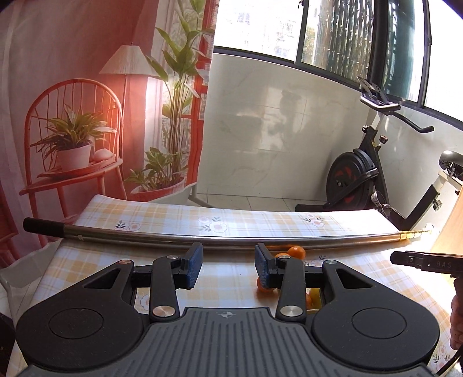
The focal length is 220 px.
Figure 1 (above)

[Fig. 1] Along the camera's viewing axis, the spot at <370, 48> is 1.28 meters out.
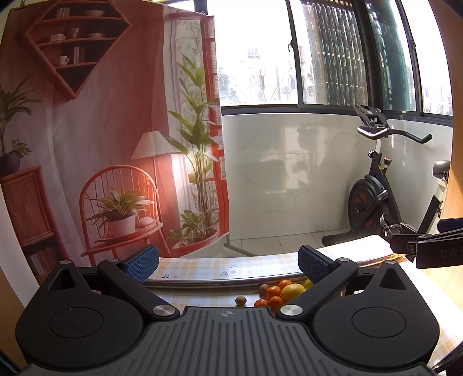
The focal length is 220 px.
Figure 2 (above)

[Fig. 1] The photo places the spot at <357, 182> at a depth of 1.17 meters.
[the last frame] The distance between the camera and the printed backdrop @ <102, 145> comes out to 0.80 meters.
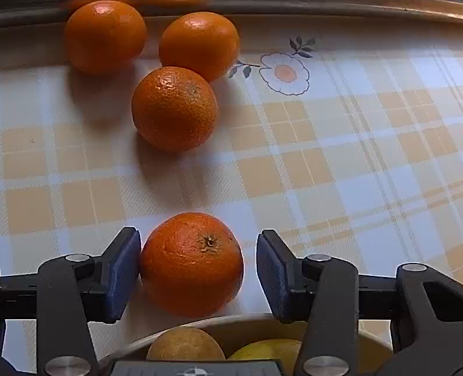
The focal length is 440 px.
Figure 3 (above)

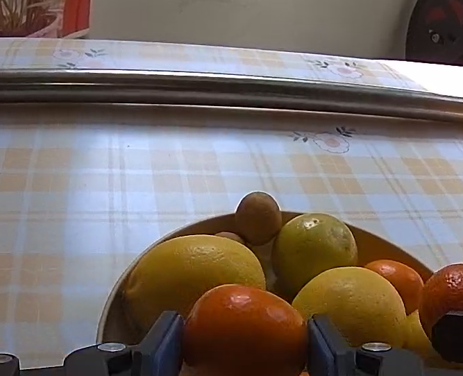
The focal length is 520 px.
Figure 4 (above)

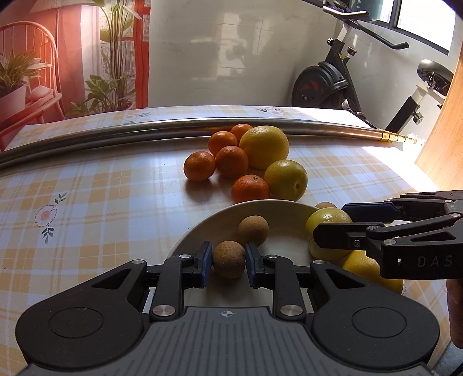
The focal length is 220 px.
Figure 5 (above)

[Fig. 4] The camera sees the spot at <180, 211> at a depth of 0.33 meters.
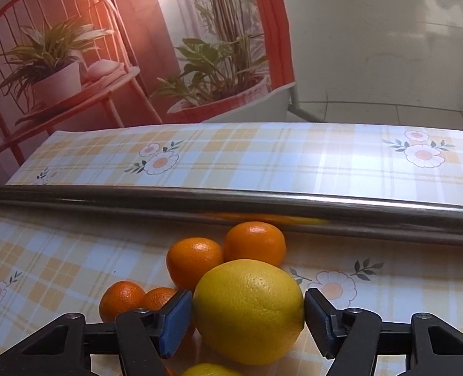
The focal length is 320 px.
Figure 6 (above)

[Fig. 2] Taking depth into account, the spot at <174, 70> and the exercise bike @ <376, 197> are 1.40 meters apart.
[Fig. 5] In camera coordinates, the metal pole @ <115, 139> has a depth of 0.26 meters.
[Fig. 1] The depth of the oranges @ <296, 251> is 0.38 meters.
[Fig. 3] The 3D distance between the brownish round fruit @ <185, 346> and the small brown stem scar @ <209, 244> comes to 0.04 meters.
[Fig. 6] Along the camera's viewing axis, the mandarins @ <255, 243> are 0.19 meters out.
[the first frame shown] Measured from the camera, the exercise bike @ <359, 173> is 1.17 meters away.
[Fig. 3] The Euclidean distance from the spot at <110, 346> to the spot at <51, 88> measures 0.12 meters.
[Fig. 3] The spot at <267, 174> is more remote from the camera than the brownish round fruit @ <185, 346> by 0.09 meters.
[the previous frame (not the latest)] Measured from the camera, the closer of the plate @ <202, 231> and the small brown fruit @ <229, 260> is the small brown fruit.
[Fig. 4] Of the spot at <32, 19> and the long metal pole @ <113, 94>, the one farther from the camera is the spot at <32, 19>.
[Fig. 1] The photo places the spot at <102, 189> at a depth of 0.79 meters.
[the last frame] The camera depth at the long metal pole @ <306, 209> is 0.21 meters.
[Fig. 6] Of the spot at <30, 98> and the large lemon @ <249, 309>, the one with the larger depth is the spot at <30, 98>.
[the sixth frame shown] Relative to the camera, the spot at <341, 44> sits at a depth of 1.09 meters.
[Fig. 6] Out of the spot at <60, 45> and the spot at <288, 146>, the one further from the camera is the spot at <60, 45>.
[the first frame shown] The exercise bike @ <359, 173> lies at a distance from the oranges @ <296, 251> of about 1.08 meters.
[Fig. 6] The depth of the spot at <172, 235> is 0.25 meters.
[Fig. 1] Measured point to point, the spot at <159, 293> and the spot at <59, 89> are 0.77 meters apart.
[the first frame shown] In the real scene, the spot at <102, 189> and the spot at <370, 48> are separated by 2.28 meters, point to point.
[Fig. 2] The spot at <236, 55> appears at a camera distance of 1.42 meters.
